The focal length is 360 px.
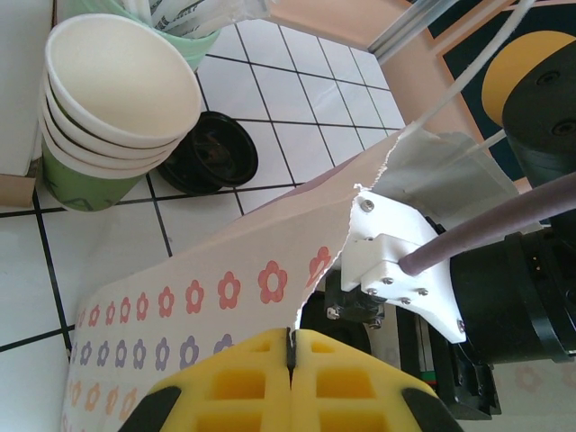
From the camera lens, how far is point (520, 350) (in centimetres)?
15.4

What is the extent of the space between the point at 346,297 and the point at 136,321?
117 millimetres

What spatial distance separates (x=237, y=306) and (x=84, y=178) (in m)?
0.179

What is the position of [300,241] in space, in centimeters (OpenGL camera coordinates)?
(0.4, -0.8, -11.5)

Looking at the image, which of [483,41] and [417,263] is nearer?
[417,263]

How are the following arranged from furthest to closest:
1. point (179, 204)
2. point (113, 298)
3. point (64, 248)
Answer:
point (179, 204), point (64, 248), point (113, 298)

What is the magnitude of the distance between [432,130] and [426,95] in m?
0.079

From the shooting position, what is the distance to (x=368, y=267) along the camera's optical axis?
0.135 meters

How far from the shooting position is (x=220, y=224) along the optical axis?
0.397 metres

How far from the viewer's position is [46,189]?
302 mm

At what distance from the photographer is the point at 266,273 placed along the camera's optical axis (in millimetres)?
121

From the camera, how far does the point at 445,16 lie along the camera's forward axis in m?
0.749

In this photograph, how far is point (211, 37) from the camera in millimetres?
264

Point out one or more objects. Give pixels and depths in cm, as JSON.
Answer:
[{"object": "bag", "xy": [180, 288], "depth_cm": 16.1}]

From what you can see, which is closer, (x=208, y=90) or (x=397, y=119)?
(x=208, y=90)

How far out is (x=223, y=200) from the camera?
1.353 ft

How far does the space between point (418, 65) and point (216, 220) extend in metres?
0.658

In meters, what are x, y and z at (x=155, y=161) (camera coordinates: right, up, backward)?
(-0.090, 0.039, -0.245)
